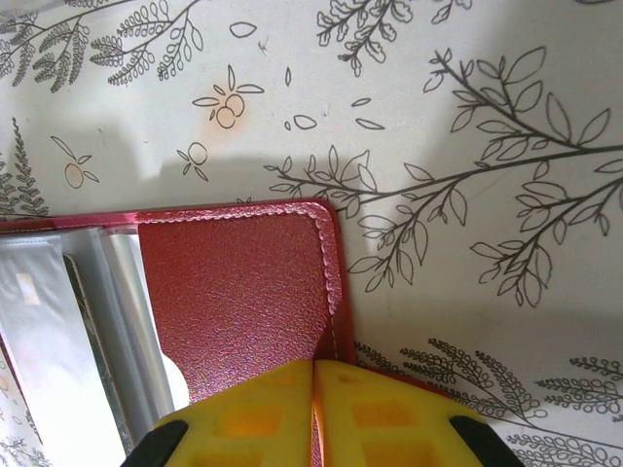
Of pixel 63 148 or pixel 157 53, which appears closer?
pixel 157 53

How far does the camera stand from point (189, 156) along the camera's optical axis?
96 millimetres

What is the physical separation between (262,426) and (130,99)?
85 mm

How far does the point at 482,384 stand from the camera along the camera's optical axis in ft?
0.259

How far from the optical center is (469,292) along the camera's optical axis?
0.075m

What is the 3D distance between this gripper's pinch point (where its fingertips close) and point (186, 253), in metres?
0.047

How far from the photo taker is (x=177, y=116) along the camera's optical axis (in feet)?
0.307

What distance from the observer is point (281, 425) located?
0.062 meters

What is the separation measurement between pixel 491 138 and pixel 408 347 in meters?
0.047

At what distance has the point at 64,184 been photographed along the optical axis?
12.1 cm

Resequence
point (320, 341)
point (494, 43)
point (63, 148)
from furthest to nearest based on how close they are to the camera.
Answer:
point (63, 148) → point (320, 341) → point (494, 43)

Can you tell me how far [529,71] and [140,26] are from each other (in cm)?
8.6

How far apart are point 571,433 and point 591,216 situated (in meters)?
0.044

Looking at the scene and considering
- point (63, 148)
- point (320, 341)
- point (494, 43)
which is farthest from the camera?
point (63, 148)

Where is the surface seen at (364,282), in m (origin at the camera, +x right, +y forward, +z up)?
(0.011, 0.084, -0.011)

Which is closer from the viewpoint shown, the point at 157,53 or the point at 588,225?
the point at 588,225

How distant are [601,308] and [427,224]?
0.108ft

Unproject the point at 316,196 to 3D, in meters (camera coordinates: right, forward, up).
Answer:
(0.001, 0.083, 0.008)

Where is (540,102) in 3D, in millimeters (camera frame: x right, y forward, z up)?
(37, 61, 21)

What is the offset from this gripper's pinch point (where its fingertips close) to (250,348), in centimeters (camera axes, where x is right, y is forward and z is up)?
(-1.8, 0.6, 0.5)

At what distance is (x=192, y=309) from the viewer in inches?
4.12

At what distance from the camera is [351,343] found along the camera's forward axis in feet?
0.288

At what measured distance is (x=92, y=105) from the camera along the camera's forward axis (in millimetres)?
106

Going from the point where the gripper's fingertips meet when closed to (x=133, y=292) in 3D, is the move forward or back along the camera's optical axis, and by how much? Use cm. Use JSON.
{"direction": "forward", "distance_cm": 2.0}

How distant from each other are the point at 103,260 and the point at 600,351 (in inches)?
4.87

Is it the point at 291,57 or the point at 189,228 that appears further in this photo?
the point at 189,228

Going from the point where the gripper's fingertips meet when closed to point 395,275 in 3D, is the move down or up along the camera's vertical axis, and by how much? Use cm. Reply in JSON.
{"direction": "up", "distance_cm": 2.7}
